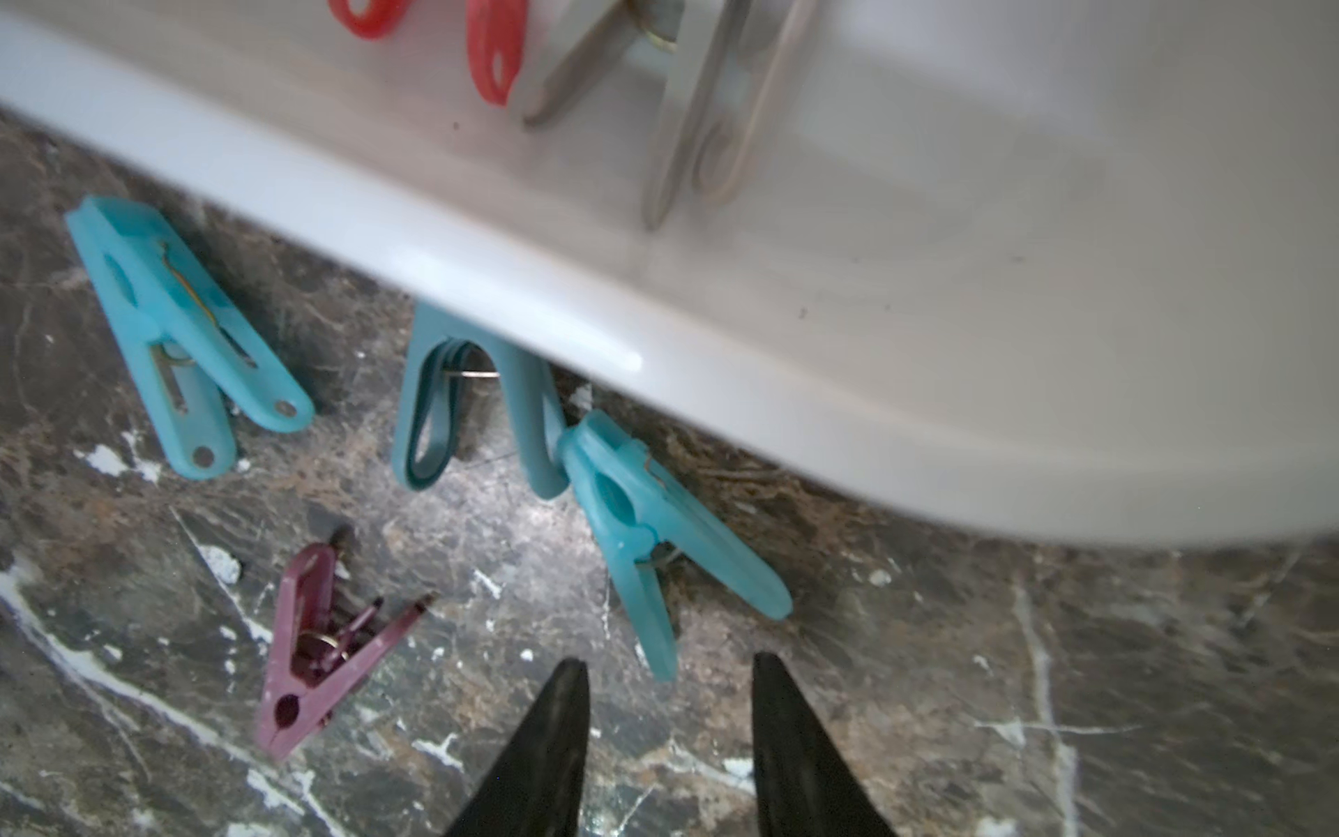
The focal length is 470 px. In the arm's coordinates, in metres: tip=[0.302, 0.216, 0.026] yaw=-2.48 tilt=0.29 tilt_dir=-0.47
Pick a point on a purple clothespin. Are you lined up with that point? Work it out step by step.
Purple clothespin: at (318, 667)
Going straight down, the gripper lands at: (672, 665)
Offset right in the image ≈ -0.092 m
Offset up in the image ≈ -0.014 m
Image right, in the arm's axes = (cos(yaw), sin(yaw)) = (cos(-2.48), sin(-2.48)) = (-0.789, -0.614)
Image up, in the arm's axes = (-sin(yaw), cos(yaw)) = (0.614, -0.789)
Move = offset right × image right + offset up × image up = -0.092 × (-0.789, -0.614) + (-0.014) × (0.614, -0.789) = (0.064, 0.068) m
New position = tip + move = (0.302, 0.216) + (0.064, 0.068) = (0.366, 0.284) m
Length of the move = √(0.064² + 0.068²) = 0.093 m
Lined up (within 0.02 m)? 0.093 ≥ 0.02, so no
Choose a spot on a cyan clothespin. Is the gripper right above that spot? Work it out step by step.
Cyan clothespin: at (192, 350)
Going straight down, the gripper lands at: (672, 665)
Offset right in the image ≈ -0.100 m
Offset up in the image ≈ 0.062 m
Image right, in the arm's axes = (cos(yaw), sin(yaw)) = (cos(-2.48), sin(-2.48)) = (-0.789, -0.614)
Image up, in the arm's axes = (-sin(yaw), cos(yaw)) = (0.614, -0.789)
Move = offset right × image right + offset up × image up = -0.100 × (-0.789, -0.614) + 0.062 × (0.614, -0.789) = (0.117, 0.012) m
New position = tip + move = (0.302, 0.216) + (0.117, 0.012) = (0.419, 0.228) m
Length of the move = √(0.117² + 0.012²) = 0.118 m
Lined up (within 0.02 m)? 0.118 ≥ 0.02, so no
